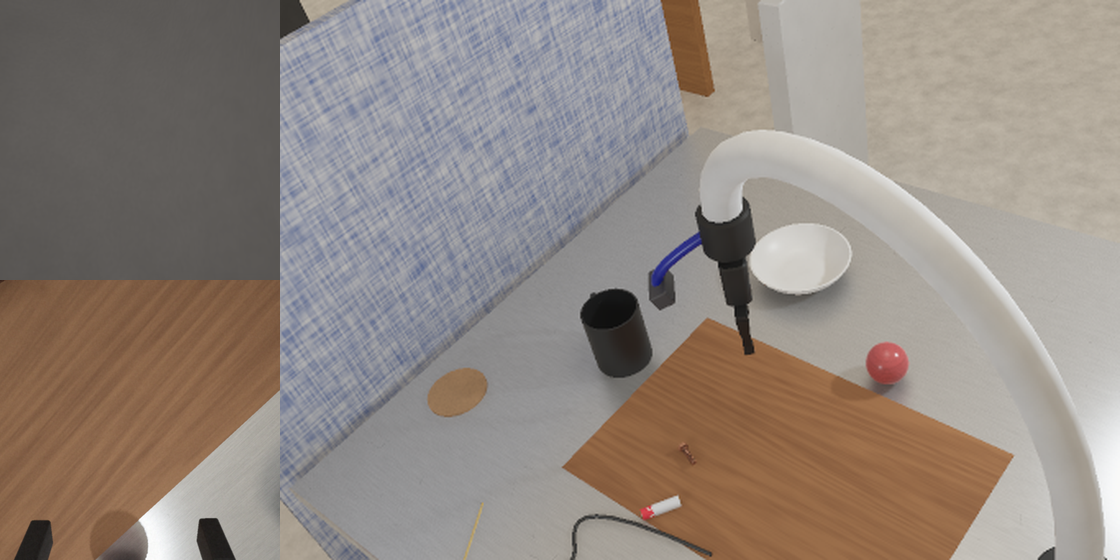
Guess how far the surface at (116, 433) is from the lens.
24.1 cm
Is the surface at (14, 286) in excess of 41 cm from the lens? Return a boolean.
False
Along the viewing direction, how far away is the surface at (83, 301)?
20.1 cm
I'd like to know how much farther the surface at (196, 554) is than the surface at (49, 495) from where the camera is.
4.4 cm
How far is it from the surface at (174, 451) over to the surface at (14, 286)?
17.9 cm
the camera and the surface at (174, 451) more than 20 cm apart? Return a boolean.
True
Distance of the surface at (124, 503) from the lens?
26.9 cm
